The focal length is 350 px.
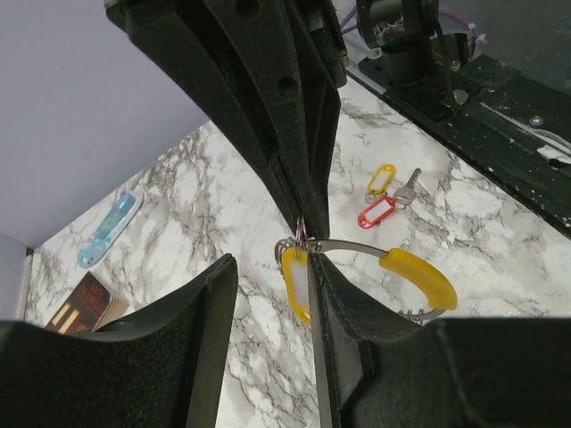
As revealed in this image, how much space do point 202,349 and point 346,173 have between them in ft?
1.310

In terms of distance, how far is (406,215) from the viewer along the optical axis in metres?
0.395

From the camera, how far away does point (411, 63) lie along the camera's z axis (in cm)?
45.9

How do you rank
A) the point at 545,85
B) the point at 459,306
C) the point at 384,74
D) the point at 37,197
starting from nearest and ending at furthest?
the point at 459,306
the point at 545,85
the point at 384,74
the point at 37,197

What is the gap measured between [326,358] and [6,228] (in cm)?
86.8

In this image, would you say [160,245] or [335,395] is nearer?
[335,395]

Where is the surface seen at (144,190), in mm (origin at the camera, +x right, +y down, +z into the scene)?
(-272, -54, 660)

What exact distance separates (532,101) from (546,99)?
13 mm

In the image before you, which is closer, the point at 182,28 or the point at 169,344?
the point at 169,344

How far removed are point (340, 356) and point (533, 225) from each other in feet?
1.124

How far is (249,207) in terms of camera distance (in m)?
0.512

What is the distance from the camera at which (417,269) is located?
0.597 ft

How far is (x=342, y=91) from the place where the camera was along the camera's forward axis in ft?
1.829

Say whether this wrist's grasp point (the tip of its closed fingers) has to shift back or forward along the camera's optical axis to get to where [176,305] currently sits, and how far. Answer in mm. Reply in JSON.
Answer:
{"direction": "back", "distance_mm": 61}

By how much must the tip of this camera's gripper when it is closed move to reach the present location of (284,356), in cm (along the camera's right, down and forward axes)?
(0.2, 12.7, 22.0)

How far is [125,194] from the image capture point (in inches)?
26.14

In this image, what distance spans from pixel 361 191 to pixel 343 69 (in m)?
0.273

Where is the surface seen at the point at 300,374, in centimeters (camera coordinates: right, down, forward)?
(1.2, 15.8, 35.2)

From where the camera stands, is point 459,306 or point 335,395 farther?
point 459,306

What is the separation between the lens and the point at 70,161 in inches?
26.85

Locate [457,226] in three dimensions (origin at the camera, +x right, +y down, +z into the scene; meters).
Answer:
(0.175, 0.007, 0.362)

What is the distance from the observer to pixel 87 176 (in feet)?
2.341

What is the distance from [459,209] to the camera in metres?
0.370

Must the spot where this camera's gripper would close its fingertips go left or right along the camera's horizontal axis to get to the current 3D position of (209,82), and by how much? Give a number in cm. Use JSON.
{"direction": "left", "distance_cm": 2.2}

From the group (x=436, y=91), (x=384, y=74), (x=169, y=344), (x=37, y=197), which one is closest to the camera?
(x=169, y=344)

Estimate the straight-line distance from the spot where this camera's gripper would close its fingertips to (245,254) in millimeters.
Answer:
323

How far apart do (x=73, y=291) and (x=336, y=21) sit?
59.0 cm
